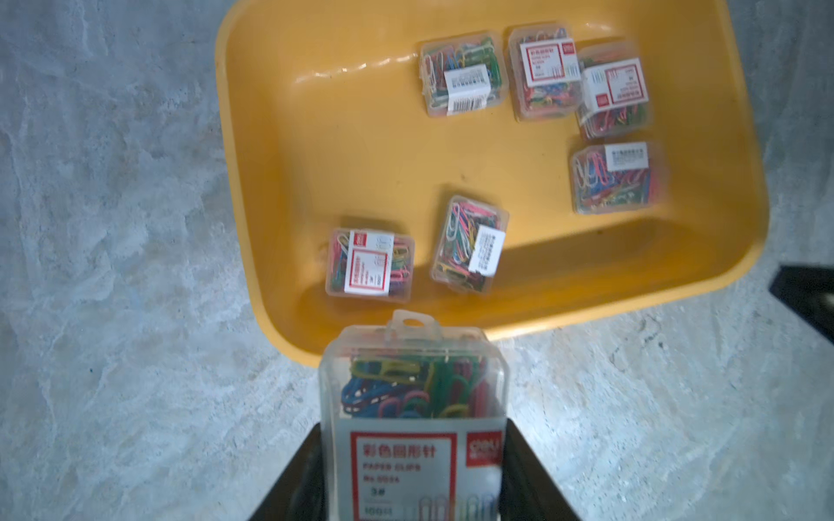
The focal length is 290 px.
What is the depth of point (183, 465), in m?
0.252
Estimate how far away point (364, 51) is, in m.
0.246
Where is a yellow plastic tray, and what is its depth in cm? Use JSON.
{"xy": [340, 154], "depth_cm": 26.0}
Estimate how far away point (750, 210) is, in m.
0.212
